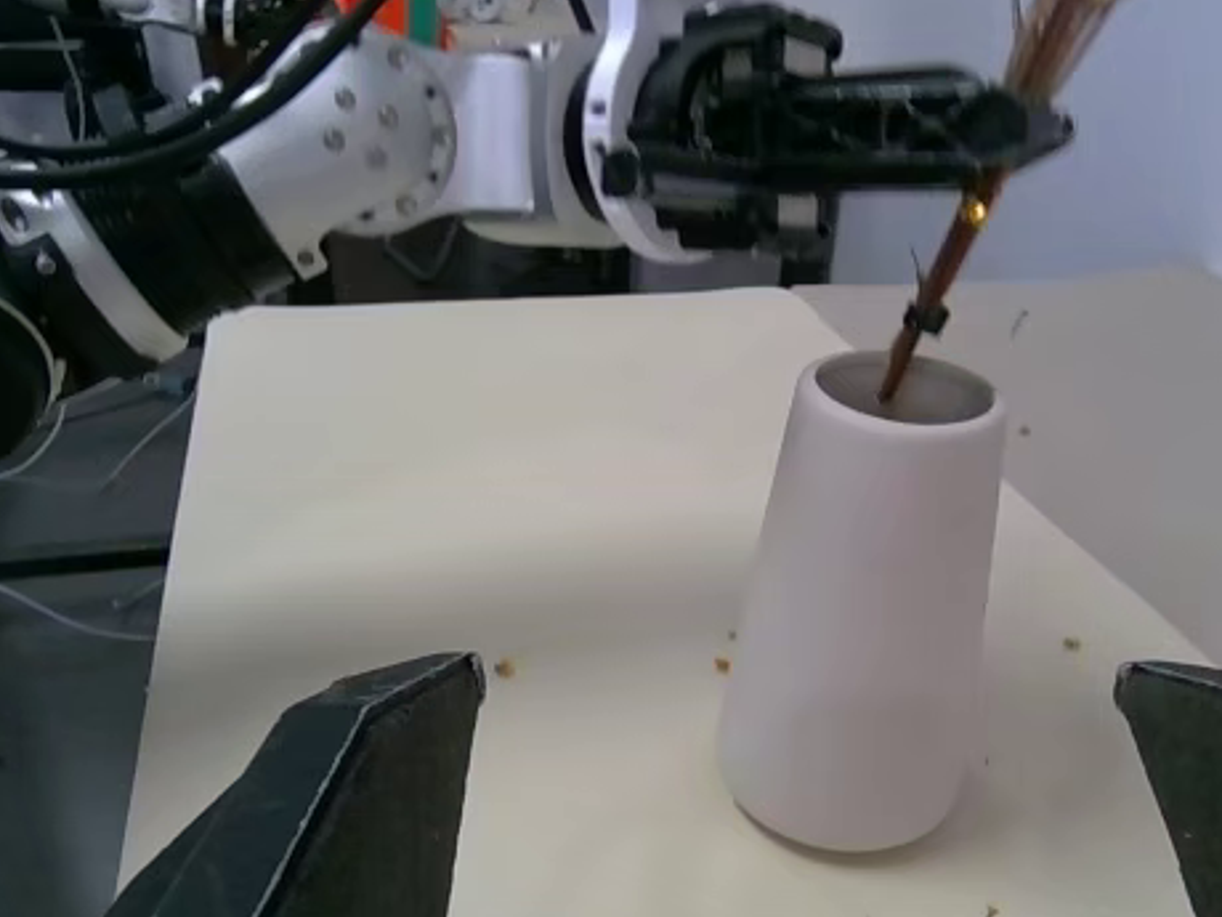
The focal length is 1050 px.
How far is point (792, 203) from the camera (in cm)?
27.0
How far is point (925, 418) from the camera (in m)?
0.292
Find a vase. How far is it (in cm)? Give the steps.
Location: (848, 748)
Opposite edges: (751, 589), (983, 616)
Size in the image = sqrt((983 - 751)^2 + (616 - 589)^2) = 234 px
Real size ≈ 6.8 cm
Distance from the camera = focal length * real size / size in the image = 1050 * 6.8 / 234 = 30.5 cm
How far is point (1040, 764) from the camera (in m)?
0.373
